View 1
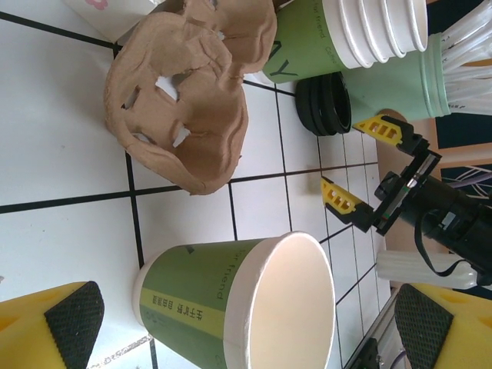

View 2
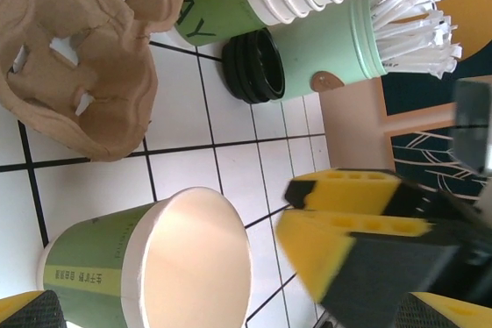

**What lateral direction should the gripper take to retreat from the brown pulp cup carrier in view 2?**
right

